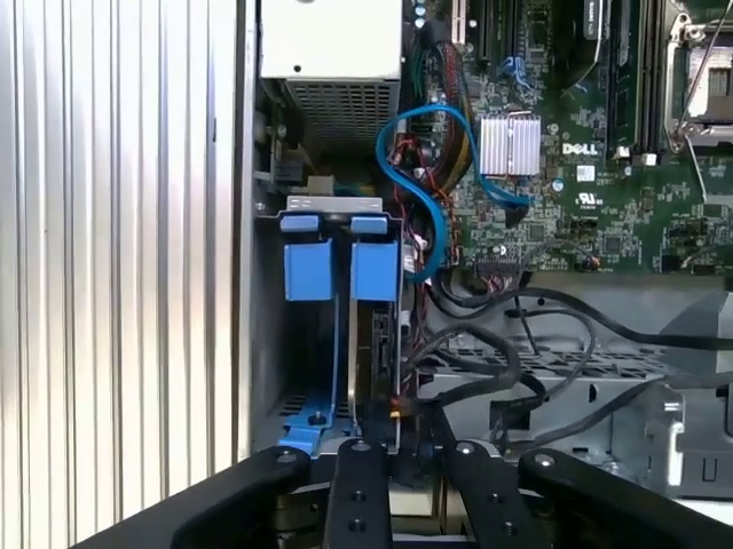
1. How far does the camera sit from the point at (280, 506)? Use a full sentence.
The estimated depth of the point at (280, 506) from the camera is 0.094 m.
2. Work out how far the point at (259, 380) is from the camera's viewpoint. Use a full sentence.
The point at (259, 380) lies at roughly 0.236 m from the camera.
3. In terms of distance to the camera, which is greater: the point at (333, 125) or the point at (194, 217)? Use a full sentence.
In this photo, of the point at (333, 125) and the point at (194, 217), the more distant one is the point at (194, 217).
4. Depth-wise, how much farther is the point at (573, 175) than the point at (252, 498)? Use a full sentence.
The front-to-back separation from the point at (252, 498) back to the point at (573, 175) is 0.253 m.
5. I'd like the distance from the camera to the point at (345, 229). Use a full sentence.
From the lens, the point at (345, 229) is about 0.218 m away.
